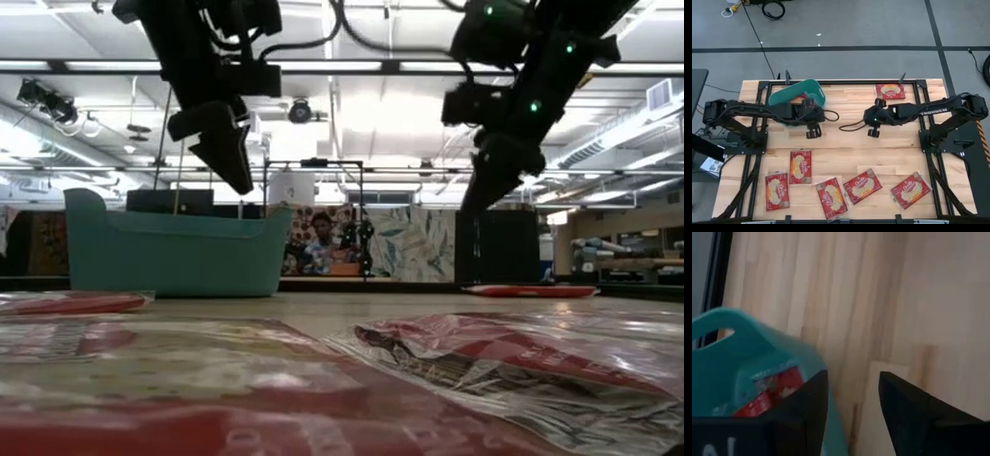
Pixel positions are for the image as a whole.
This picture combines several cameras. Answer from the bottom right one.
Approach-axis distance from fingertips to the red popcorn bag at (772, 395), please. I need it in mm. 106 millimetres
Do I correct left or right to get aligned with the red popcorn bag at (772, 395)? left
Up or down, in the image from the gripper's camera, to point the fingers at the red popcorn bag at (772, 395)? down
